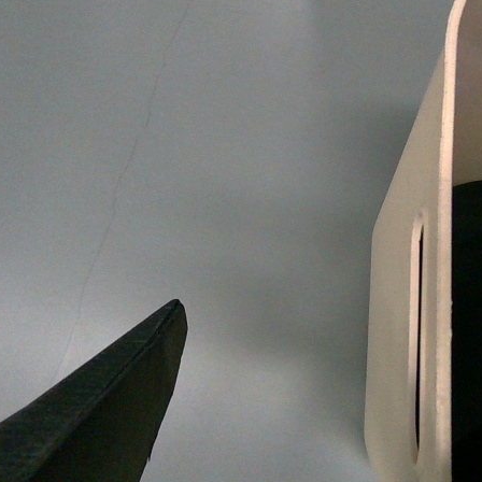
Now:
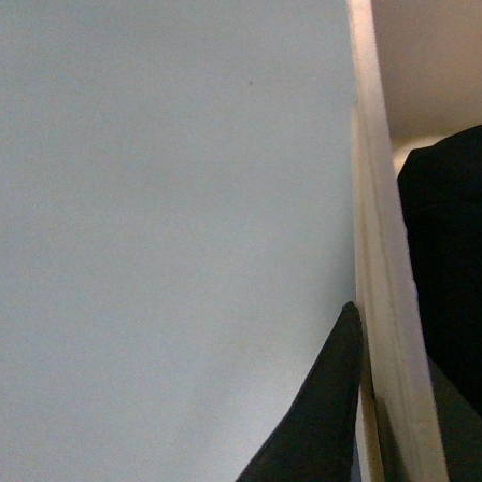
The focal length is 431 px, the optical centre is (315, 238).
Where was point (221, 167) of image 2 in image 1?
[267, 252]
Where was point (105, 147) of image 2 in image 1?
[122, 219]
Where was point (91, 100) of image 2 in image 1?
[104, 156]
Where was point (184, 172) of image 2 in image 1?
[222, 256]
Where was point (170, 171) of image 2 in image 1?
[204, 254]
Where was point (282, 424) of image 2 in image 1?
on the gripper
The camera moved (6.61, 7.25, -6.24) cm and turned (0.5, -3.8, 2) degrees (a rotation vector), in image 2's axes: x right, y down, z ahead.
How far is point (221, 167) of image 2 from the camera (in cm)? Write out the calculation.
Match in image 1: (267, 252)
Lens distortion: small
With the camera's turn undone = (267, 252) rotated by (-0.5, 3.8, -2) degrees = (296, 257)
Parallax in y = 257 − 167 = 90 px
Pixels from centre = 257 − 238 = 19 px
Depth = (focal length × move down − pixels from centre × move ahead) / parallax = (431 × 7.25 − 19 × (-6.24)) / 90 = (3124.75 − (-118.56)) / 90 = 3243.31 / 90 = 36.0 cm
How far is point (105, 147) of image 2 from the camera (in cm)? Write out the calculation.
Match in image 1: (122, 219)
Lens distortion: small
With the camera's turn undone = (122, 219) rotated by (-0.5, 3.8, -2) degrees = (155, 229)
Parallax in y = 229 − 147 = 82 px
Pixels from centre = 229 − 238 = -9 px
Depth = (focal length × move down − pixels from centre × move ahead) / parallax = (431 × 7.25 − (-9) × (-6.24)) / 82 = (3124.75 − 56.16) / 82 = 3068.59 / 82 = 37.4 cm
